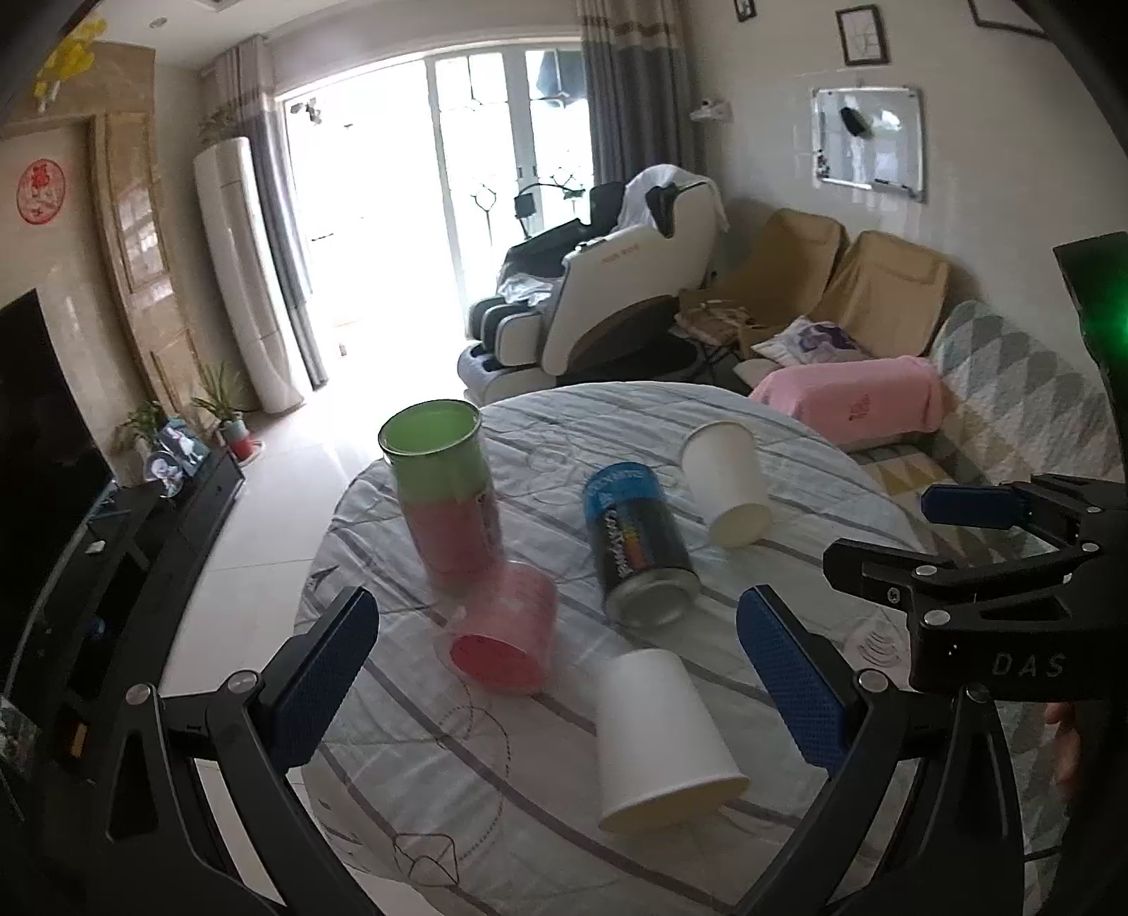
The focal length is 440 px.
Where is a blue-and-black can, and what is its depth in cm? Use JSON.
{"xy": [638, 546], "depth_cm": 26.1}
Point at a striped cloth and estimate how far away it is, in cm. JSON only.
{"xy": [493, 796], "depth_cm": 18.8}
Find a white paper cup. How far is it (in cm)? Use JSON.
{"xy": [659, 739], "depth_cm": 15.9}
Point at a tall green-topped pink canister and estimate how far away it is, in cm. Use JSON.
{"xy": [441, 500], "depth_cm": 26.0}
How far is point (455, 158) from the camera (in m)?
2.193
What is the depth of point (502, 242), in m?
2.569
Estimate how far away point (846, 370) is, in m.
0.852
